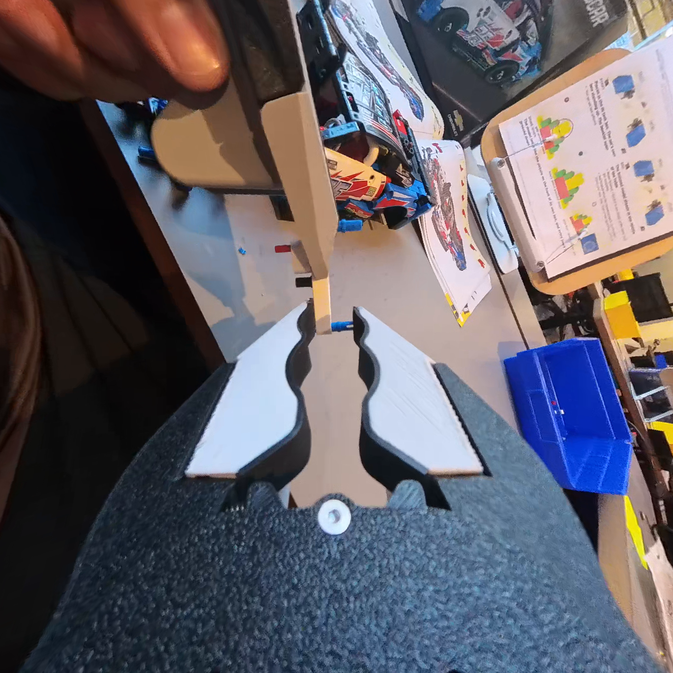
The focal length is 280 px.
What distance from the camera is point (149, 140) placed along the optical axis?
0.567ft

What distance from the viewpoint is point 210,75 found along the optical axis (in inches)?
3.28

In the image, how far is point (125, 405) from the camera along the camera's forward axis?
0.649 ft

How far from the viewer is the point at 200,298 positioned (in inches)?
6.69

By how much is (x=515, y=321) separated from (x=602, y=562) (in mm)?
392

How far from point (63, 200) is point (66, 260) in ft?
0.172

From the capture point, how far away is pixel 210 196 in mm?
191

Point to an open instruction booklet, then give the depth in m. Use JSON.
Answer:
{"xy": [451, 236], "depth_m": 0.450}

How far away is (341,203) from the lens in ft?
0.835

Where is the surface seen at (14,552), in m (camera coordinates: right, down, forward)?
(-0.176, 0.118, 0.154)

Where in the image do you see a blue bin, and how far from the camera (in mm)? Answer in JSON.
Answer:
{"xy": [568, 411], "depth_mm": 624}

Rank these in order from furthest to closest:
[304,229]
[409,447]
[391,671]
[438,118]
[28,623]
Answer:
[438,118] > [28,623] > [304,229] > [409,447] > [391,671]

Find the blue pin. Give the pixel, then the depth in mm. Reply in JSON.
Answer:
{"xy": [342, 324], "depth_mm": 142}

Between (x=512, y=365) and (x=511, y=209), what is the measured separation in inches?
10.91

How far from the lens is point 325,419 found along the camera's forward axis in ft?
0.692

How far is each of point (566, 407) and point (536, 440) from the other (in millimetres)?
275

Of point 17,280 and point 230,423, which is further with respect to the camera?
point 17,280

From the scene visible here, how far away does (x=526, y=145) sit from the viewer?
483mm

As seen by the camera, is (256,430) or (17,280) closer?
(256,430)

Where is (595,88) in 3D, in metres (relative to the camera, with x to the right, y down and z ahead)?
(0.411, -0.394, 0.448)
